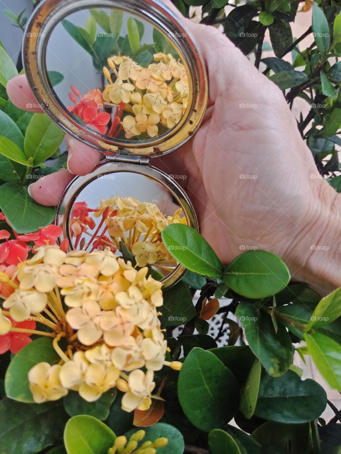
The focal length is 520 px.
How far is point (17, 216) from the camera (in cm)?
20.2
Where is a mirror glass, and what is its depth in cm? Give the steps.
Pixel: (118, 74)
Endpoints: (55, 27), (179, 122)
Size in the image = sqrt((179 - 55)^2 + (122 - 27)^2) = 156 px
Physical size: about 6.7 cm
Depth = focal length * physical size / size in the image = 520 * 6.7 / 156 = 22.3 cm
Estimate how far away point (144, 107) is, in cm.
22.1
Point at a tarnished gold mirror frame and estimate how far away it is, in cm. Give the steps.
Pixel: (131, 168)
Endpoints: (69, 184), (196, 217)
Size in the image = sqrt((196 - 69)^2 + (217 - 184)^2) = 131 px
Physical size: about 6.1 cm
Depth = focal length * physical size / size in the image = 520 * 6.1 / 131 = 24.2 cm
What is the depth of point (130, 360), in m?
0.147
